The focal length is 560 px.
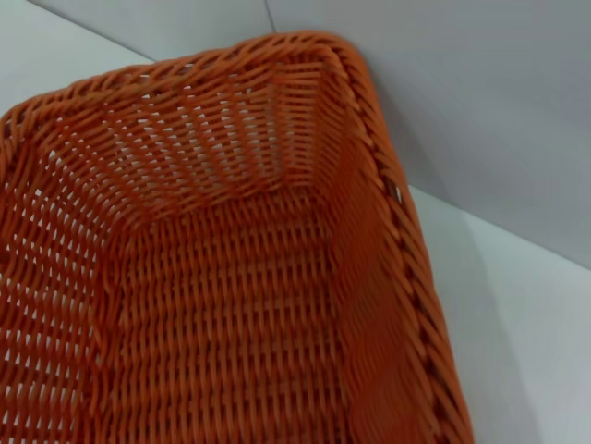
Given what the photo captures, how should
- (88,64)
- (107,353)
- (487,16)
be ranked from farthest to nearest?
(88,64), (107,353), (487,16)

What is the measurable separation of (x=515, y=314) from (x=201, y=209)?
0.218 m

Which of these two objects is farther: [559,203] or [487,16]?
[559,203]

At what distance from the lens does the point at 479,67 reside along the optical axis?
0.248 m

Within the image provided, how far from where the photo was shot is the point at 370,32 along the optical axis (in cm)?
27.8

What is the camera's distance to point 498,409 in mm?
289

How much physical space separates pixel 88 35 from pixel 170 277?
0.998ft

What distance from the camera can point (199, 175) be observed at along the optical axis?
377 millimetres

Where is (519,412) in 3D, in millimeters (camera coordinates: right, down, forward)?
(110, 96, 286)

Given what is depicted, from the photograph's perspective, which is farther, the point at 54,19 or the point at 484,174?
the point at 54,19

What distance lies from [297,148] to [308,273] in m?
0.081

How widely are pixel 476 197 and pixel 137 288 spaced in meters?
0.226

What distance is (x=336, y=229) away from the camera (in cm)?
34.5

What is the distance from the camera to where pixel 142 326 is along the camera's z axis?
1.182 feet

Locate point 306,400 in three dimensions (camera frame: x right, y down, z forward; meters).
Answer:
(0.002, 0.098, 0.311)

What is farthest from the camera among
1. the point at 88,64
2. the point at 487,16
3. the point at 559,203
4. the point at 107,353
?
the point at 88,64

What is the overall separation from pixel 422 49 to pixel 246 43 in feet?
0.332

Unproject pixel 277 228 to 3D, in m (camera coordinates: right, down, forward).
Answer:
(-0.016, 0.003, 0.378)

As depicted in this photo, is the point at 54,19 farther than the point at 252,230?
Yes

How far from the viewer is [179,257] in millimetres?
385

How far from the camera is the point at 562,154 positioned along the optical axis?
0.256 m

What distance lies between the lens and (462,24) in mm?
235

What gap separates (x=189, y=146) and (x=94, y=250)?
3.92 inches
